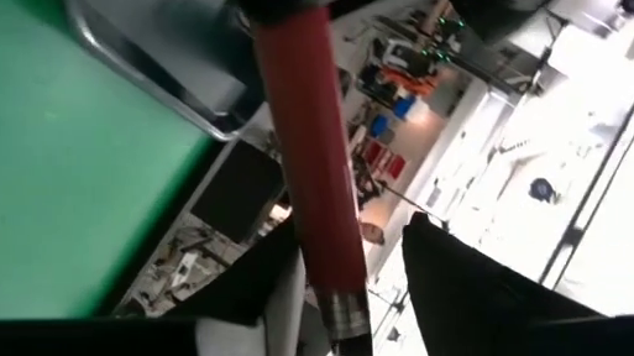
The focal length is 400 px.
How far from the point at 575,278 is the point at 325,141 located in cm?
273.1

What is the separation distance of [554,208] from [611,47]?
1.407 meters

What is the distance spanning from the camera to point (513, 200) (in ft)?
10.943

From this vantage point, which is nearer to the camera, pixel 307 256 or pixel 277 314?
pixel 277 314

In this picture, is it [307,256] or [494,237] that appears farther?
[494,237]

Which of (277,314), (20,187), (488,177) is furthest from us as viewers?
(488,177)

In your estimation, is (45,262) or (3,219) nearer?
(3,219)

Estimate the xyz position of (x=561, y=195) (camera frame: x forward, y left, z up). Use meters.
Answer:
(3.122, -1.949, -0.143)

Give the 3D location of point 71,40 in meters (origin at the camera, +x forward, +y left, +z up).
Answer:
(0.213, 0.131, 0.073)

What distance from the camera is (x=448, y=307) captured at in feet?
0.252

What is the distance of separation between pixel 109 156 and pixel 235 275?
27.3 cm

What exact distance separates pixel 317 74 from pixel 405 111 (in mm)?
4023

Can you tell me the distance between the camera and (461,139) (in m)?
3.727

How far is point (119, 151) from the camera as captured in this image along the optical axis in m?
0.310

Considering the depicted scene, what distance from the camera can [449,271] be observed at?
2.95 inches

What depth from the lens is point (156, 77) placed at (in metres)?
0.255

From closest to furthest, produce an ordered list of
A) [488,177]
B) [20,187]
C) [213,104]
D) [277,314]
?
[277,314]
[20,187]
[213,104]
[488,177]

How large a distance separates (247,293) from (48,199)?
26.4 cm

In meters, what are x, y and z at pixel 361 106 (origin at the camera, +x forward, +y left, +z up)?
(4.064, -0.456, 0.726)

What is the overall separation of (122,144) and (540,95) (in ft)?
12.371

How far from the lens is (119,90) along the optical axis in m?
0.273

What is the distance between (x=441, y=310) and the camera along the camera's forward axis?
0.079 m

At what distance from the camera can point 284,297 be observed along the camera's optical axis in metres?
0.072
